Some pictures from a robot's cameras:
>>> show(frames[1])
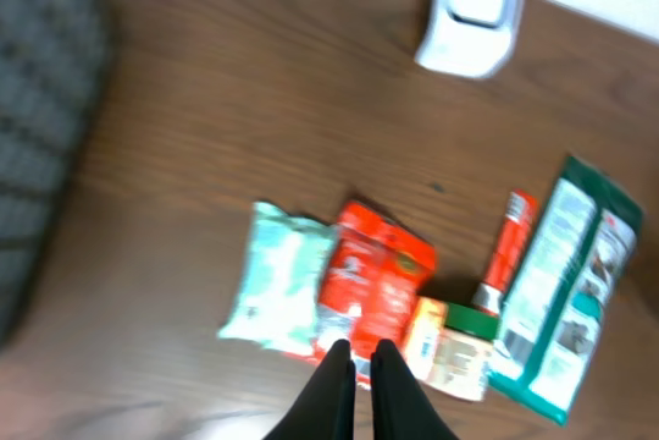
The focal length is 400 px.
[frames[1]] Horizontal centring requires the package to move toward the left.
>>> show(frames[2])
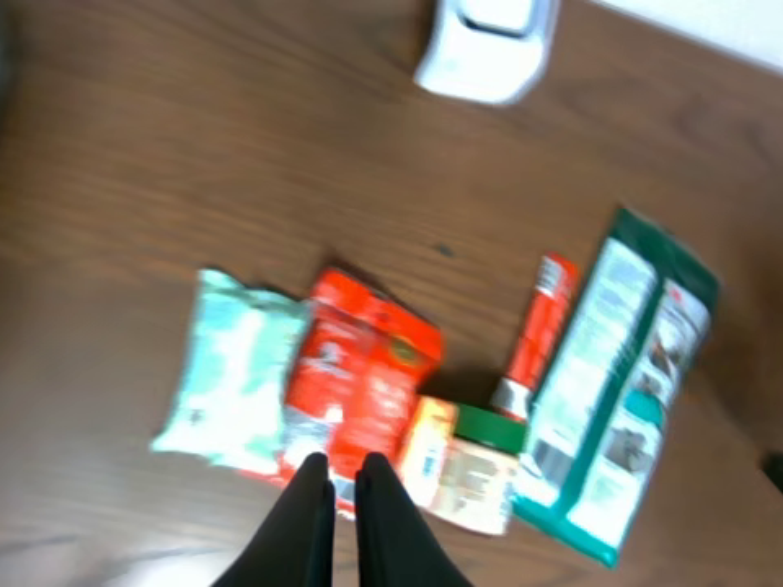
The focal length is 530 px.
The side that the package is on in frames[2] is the right.
